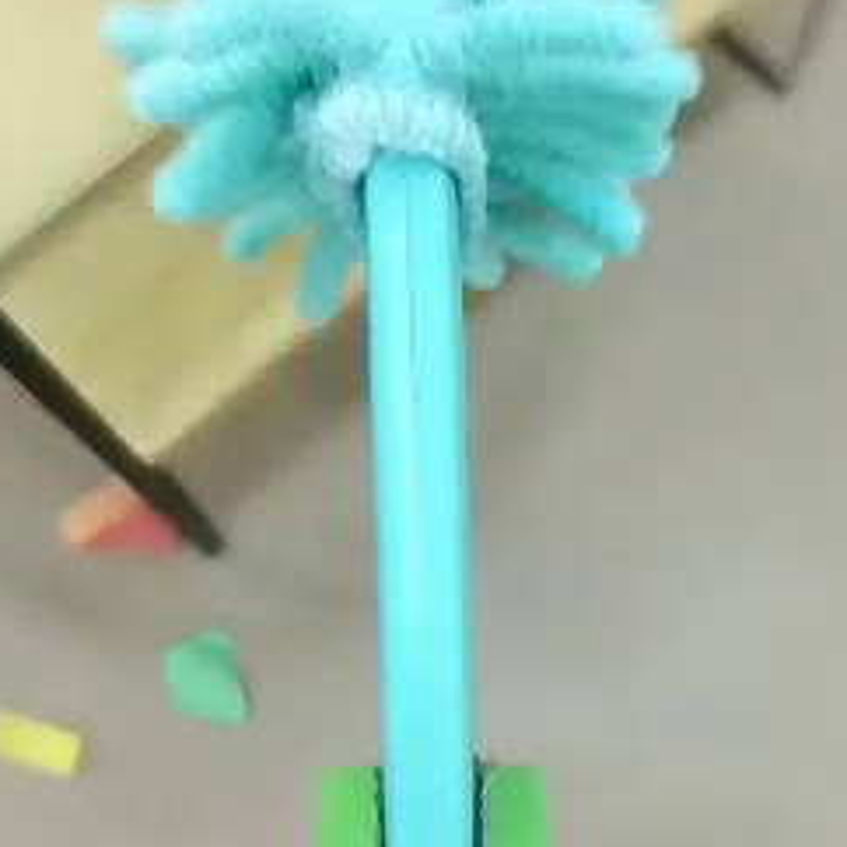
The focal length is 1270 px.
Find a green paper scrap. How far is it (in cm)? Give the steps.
Pixel: (204, 666)
Opposite edges: (206, 631), (206, 719)
Size in the image = 719 - 631 = 88 px
Actual size ≈ 4.3 cm
Distance from the camera = focal length × actual size / size in the image = 1270 × 4.3 / 88 = 62.1 cm
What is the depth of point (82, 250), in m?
0.49
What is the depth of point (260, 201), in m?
0.14
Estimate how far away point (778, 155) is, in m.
0.66
